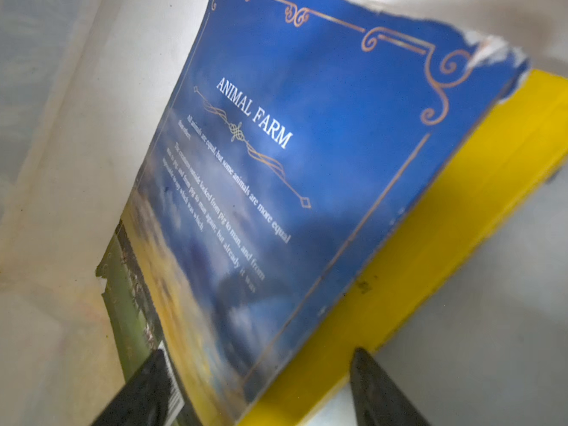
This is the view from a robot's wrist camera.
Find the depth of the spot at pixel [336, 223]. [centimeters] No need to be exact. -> 8 cm
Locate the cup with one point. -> cup not visible
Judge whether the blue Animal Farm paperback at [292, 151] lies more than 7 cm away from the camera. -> yes
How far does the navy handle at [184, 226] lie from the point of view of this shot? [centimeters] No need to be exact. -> can't see any navy handle
